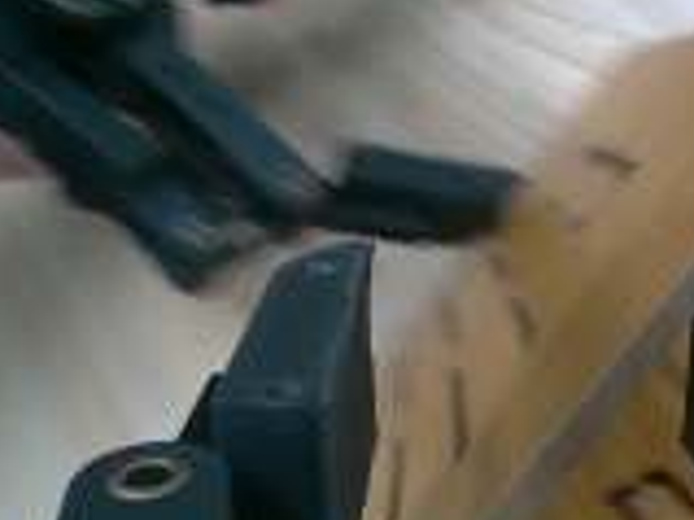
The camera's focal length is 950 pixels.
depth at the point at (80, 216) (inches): 13.0
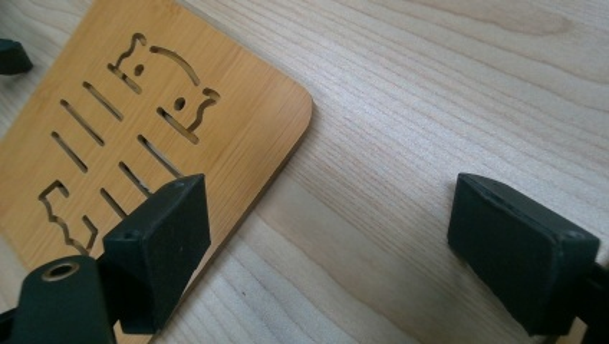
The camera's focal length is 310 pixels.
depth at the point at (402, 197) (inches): 4.2
